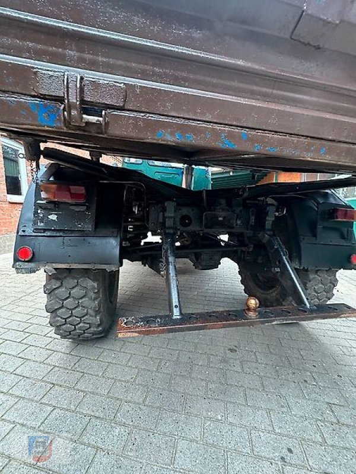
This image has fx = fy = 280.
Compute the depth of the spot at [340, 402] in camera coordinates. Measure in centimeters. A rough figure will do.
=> 122 centimeters
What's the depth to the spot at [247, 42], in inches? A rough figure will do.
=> 28 inches
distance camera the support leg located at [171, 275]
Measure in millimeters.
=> 1247 millimeters
